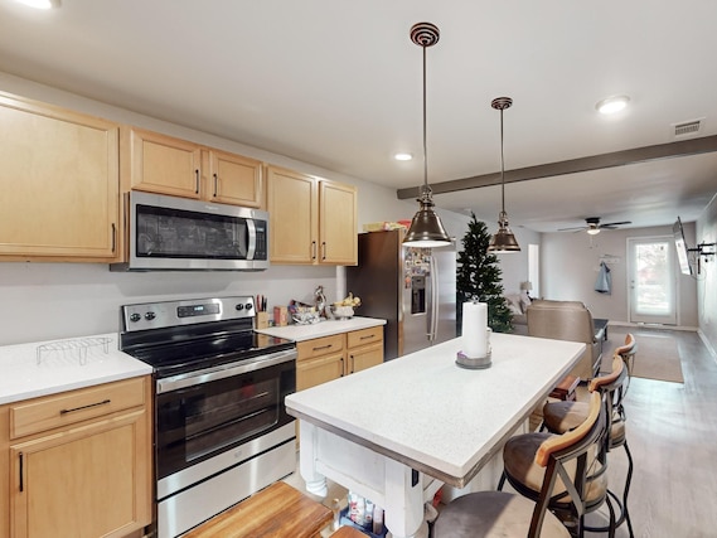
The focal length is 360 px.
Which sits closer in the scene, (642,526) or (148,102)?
(642,526)

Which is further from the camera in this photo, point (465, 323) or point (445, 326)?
point (445, 326)

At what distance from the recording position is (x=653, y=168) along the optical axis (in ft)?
11.3

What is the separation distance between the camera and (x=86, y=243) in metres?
2.01

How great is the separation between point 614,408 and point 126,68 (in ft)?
10.00

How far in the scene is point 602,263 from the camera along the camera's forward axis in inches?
343

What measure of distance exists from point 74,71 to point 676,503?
415 centimetres

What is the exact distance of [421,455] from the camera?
3.24 feet

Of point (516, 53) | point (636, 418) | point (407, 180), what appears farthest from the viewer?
point (407, 180)

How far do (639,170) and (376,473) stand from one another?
3.99 meters

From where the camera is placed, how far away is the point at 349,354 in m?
3.03

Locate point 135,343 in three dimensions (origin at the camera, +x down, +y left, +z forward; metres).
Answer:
(0.47, 1.41, 2.37)

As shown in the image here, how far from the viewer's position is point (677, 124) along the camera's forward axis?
8.12 feet

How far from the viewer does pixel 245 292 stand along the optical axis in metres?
3.04

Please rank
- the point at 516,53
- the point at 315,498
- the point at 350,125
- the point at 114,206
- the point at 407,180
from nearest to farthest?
the point at 315,498 < the point at 516,53 < the point at 114,206 < the point at 350,125 < the point at 407,180

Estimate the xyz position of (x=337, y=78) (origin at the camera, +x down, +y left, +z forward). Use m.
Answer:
(-1.05, 0.11, 2.01)

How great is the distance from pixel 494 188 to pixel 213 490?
13.1 feet

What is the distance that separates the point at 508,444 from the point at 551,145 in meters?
2.44

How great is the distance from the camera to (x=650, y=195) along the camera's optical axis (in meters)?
4.72

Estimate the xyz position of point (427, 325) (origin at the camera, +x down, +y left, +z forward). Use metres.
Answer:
(0.58, -0.72, 3.72)

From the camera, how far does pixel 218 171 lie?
99.2 inches

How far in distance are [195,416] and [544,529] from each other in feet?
5.72

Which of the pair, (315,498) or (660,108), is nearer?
(315,498)
